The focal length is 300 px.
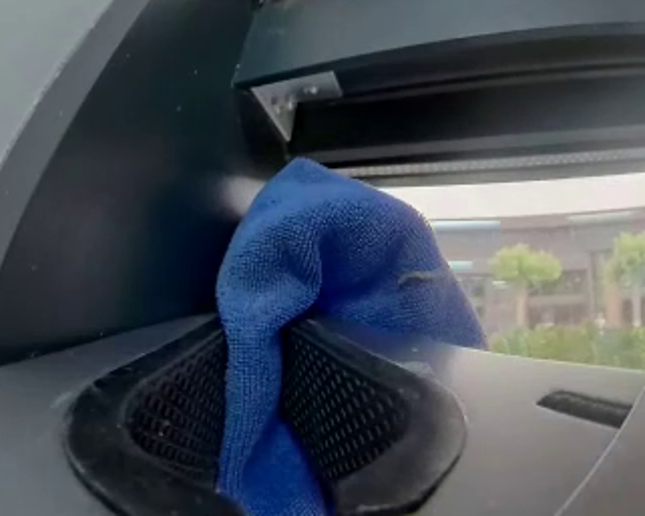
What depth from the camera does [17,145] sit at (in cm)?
6.1

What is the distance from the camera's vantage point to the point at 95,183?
2.54 inches

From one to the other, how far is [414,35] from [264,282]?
0.297ft

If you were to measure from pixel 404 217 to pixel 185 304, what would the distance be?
7.8cm

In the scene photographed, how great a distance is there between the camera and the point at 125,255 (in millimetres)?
77

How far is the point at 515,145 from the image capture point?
12.4cm

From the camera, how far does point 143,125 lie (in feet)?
0.241

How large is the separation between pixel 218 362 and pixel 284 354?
0.075 feet

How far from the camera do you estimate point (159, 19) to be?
6.7cm

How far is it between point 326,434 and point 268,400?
0.021 m

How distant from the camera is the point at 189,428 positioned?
82 millimetres

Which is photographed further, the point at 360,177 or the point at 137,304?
the point at 360,177

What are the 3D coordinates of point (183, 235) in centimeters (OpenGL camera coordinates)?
(-4.6, 0.6, -9.6)

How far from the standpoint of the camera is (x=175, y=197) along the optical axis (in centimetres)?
9.0

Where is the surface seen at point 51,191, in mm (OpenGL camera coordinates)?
(-65, 12, -54)

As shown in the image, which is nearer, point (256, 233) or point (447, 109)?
point (256, 233)

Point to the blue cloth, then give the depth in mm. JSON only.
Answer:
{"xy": [324, 276], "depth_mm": 102}

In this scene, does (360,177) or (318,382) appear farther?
(360,177)
